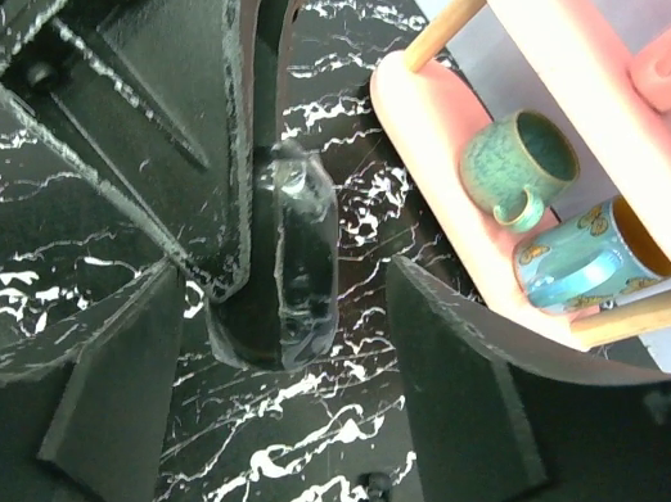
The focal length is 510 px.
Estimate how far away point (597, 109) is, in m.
0.409
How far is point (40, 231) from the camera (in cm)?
35.0
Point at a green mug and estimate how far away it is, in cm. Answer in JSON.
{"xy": [518, 163], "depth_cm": 48.5}
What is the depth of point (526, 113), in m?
0.517
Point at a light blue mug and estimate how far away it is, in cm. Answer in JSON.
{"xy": [600, 256], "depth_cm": 42.7}
